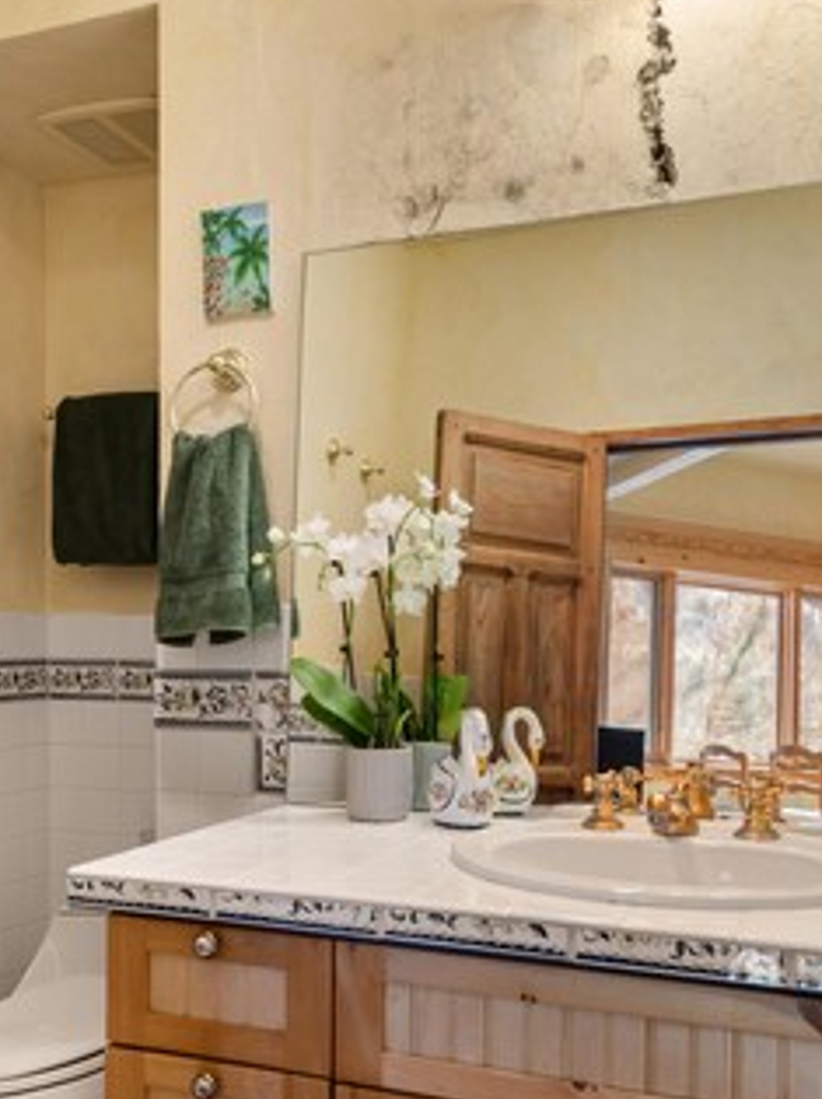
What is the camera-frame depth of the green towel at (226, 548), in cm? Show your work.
Opposite edges: (207, 430), (220, 643)
Physical span across the line of sight ≈ 38.2 cm
Span in the image = √((220 - 207)² + (643 - 430)²) = 213 px
Focal length ≈ 1040 px
Depth = focal length · physical span / span in the image = 1040 · 38.2 / 213 = 186.5 cm
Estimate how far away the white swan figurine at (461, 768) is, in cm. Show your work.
Opposite edges: (463, 709), (468, 829)
Physical span across the line of sight ≈ 19.3 cm
Span in the image = √((468 - 463)² + (829 - 709)²) = 120 px
Depth = focal length · physical span / span in the image = 1040 · 19.3 / 120 = 167.3 cm
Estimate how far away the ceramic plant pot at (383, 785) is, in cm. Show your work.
Opposite edges: (378, 747), (378, 823)
Physical span across the line of sight ≈ 12.3 cm
Span in the image = 823 - 747 = 76 px
Depth = focal length · physical span / span in the image = 1040 · 12.3 / 76 = 168.3 cm
